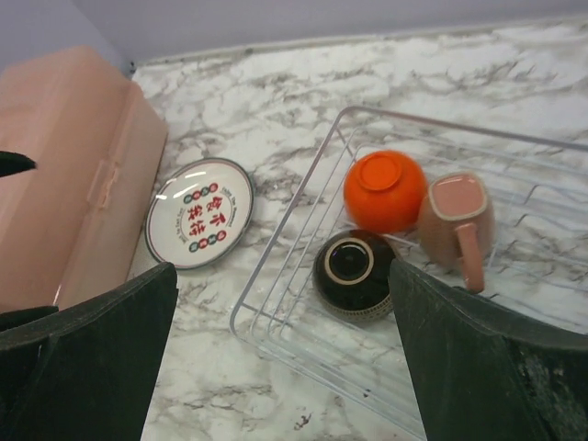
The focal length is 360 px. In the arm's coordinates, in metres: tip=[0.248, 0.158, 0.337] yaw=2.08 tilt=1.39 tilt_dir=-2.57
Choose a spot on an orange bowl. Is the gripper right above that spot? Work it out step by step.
Orange bowl: pixel (384, 188)
Spot straight below the gripper: (382, 367)
Error right in the image ≈ 0.036 m
Error up in the image ≈ 0.179 m
Image right, in the arm's axes = (cos(yaw), sin(yaw)) = (cos(2.08), sin(2.08)) = (-0.487, 0.873)
Image up, in the arm's axes = (-sin(yaw), cos(yaw)) = (-0.873, -0.487)
Move = error right · image right + error up · image up = 0.036 · (-0.487, 0.873) + 0.179 · (-0.873, -0.487) = (-0.174, -0.056) m
Goal = tip + move = (0.248, 0.158) + (-0.174, -0.056) = (0.074, 0.102) m
Length of the move = √((-0.174)² + (-0.056)²) = 0.183 m
Lined up (within 0.02 m)? 0.183 ≥ 0.02, so no
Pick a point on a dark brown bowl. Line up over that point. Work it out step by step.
Dark brown bowl: pixel (352, 264)
Spot straight below the gripper: (382, 367)
Error right in the image ≈ -0.010 m
Error up in the image ≈ 0.094 m
Image right, in the arm's axes = (cos(yaw), sin(yaw)) = (cos(2.08), sin(2.08)) = (-0.487, 0.873)
Image up, in the arm's axes = (-sin(yaw), cos(yaw)) = (-0.873, -0.487)
Move = error right · image right + error up · image up = -0.010 · (-0.487, 0.873) + 0.094 · (-0.873, -0.487) = (-0.077, -0.055) m
Goal = tip + move = (0.248, 0.158) + (-0.077, -0.055) = (0.171, 0.103) m
Length of the move = √((-0.077)² + (-0.055)²) = 0.095 m
Lined up to begin with (within 0.02 m)? 0.095 ≥ 0.02, so no
